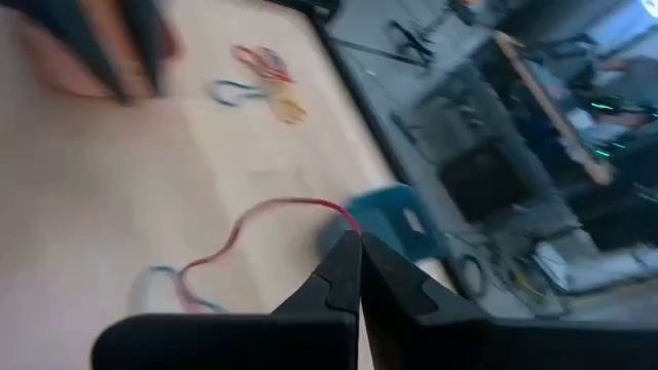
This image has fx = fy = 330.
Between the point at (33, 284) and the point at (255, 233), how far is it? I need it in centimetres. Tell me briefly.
The Euclidean distance from the point at (255, 233) to the point at (33, 284) measures 17cm.
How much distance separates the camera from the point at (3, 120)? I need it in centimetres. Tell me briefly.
The point at (3, 120) appears at a camera distance of 25cm.
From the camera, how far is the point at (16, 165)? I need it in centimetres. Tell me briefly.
In this image, the depth of the point at (16, 165) is roughly 24cm.
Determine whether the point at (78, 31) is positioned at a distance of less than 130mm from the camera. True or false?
false
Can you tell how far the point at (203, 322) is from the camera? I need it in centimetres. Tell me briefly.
The point at (203, 322) has a depth from the camera of 3cm.
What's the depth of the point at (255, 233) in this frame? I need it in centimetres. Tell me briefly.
The camera is separated from the point at (255, 233) by 34cm.
